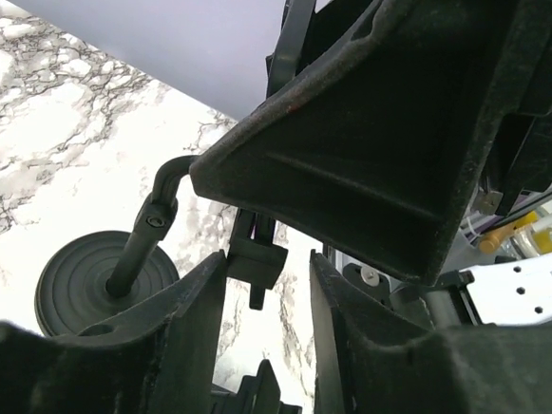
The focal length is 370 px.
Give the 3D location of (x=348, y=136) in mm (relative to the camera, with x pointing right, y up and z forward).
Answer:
(17, 17, 89)

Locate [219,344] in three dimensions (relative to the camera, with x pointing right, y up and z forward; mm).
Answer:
(-52, -126, 340)

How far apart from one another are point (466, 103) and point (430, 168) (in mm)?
21

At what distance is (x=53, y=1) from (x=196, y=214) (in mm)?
316

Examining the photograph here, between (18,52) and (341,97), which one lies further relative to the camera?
(18,52)

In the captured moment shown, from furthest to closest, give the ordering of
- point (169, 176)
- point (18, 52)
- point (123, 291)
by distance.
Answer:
point (18, 52), point (123, 291), point (169, 176)

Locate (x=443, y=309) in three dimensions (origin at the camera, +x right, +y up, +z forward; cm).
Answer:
(14.2, -8.7, 31.0)

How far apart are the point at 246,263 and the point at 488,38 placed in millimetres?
113

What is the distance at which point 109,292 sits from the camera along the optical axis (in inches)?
11.89

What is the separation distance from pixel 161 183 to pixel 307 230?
110 millimetres

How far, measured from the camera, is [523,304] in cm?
29.1

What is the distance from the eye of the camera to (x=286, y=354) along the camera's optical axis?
36.8 cm

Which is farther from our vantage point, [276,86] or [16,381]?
[276,86]

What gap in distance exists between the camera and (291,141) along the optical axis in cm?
9.6

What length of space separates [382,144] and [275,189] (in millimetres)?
36

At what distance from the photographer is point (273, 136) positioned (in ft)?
0.316

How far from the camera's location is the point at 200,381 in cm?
10.0

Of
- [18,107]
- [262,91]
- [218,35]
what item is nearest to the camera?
[18,107]

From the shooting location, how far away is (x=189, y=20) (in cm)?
45.8

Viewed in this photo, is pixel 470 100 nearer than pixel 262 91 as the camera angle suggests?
Yes

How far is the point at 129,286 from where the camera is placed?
11.45 inches

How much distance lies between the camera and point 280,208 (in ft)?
0.379

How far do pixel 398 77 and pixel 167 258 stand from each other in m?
0.310
